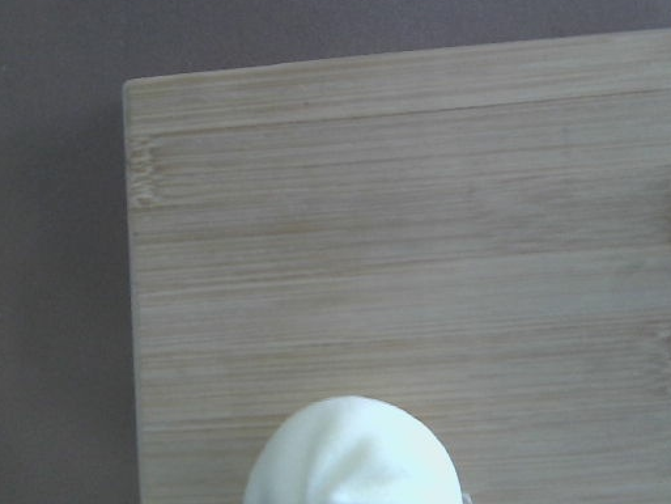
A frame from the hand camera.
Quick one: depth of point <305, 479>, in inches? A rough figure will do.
The depth of point <305, 479> is 6 inches.
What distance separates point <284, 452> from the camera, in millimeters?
In camera coordinates, point <284, 452> has a depth of 164 millimeters.
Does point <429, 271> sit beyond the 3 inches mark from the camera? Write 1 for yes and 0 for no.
1
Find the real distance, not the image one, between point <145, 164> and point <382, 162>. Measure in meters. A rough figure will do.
A straight line from point <145, 164> to point <382, 162> would be 0.07 meters long.
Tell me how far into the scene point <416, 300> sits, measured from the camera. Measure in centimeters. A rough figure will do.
Point <416, 300> appears at a camera distance of 18 centimeters.
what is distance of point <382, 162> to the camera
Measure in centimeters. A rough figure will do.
From the lens, point <382, 162> is about 18 centimeters away.
